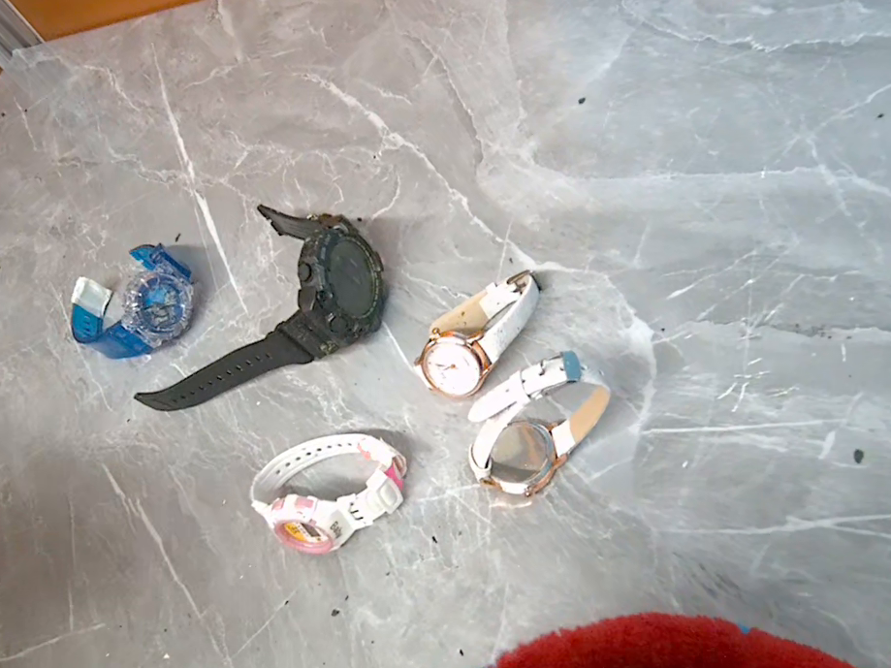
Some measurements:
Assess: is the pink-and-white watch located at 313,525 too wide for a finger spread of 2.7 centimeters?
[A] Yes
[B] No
[A] Yes
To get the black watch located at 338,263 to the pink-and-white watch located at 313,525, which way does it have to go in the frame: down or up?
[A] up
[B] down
[B] down
